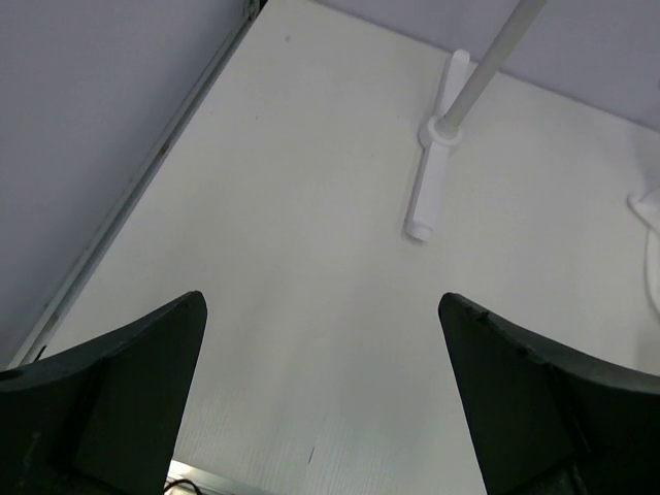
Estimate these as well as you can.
(1) From the camera's point of view, is the point at (x=12, y=339) or the point at (x=186, y=117) farther away?
Solution: the point at (x=186, y=117)
(2) From the camera's point of view, is the point at (x=468, y=251) or the point at (x=88, y=426) farther away?
Solution: the point at (x=468, y=251)
(3) From the camera's point of view, is the point at (x=152, y=169) or the point at (x=91, y=371) farther away?
Solution: the point at (x=152, y=169)
(4) what is distance of the point at (x=469, y=468) to the camera
Solution: 16.1 inches
(5) How far are the point at (x=186, y=117) and the point at (x=468, y=251) from each other?
Solution: 16.7 inches
(6) I want to know how far the point at (x=12, y=339) is from the point at (x=469, y=468).
Solution: 18.9 inches
(7) From the point at (x=152, y=169), how far is the point at (x=88, y=426)?
Solution: 19.6 inches
